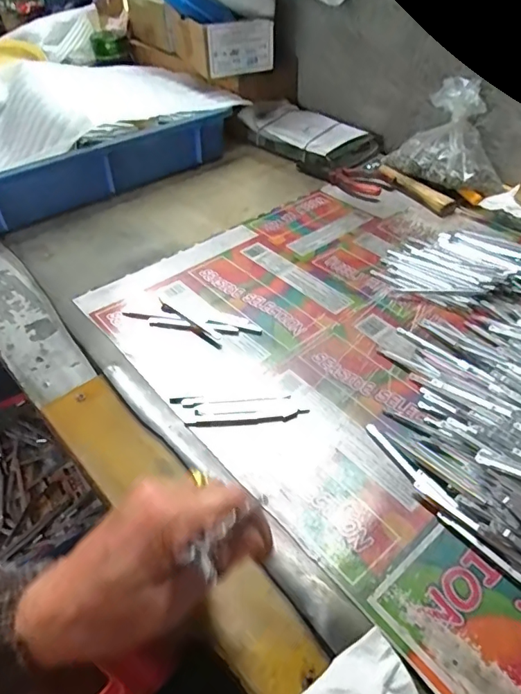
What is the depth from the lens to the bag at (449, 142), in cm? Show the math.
Opposite edges: (456, 76), (456, 191)
Actual size across the line of sight ≈ 15.2 cm
Apparent size = 191 − 76 = 115 px
Focal length ≈ 480 px
Distance from the camera = focal length × actual size ÷ apparent size = 480 × 15.2 ÷ 115 = 63.4 cm
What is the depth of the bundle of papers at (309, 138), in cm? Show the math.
Opposite edges: (239, 112), (371, 158)
Actual size across the line of sight ≈ 22.4 cm
Apparent size = √((371 − 239)² + (158 − 112)²) = 140 px
Distance from the camera = focal length × actual size ÷ apparent size = 480 × 22.4 ÷ 140 = 76.8 cm
